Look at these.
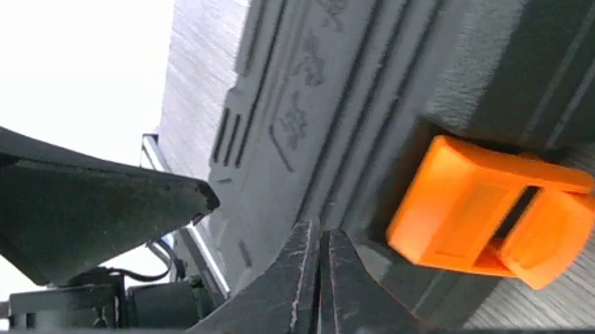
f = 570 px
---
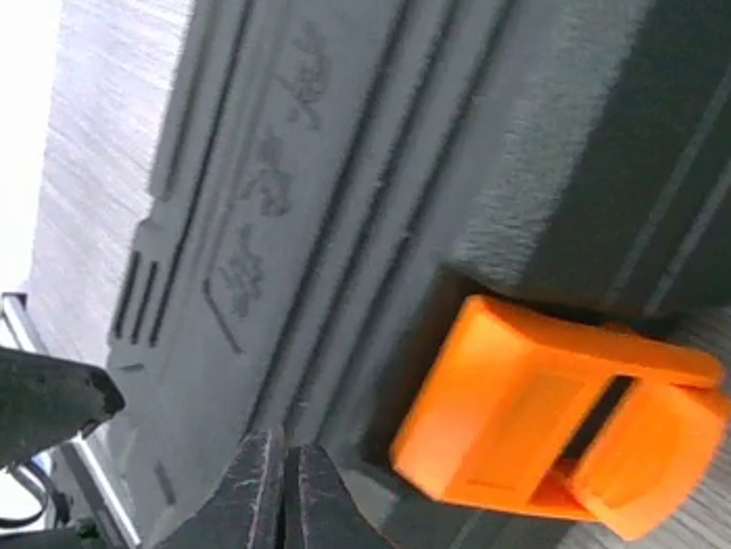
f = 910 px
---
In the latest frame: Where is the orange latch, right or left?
right

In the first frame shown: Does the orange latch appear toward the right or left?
right

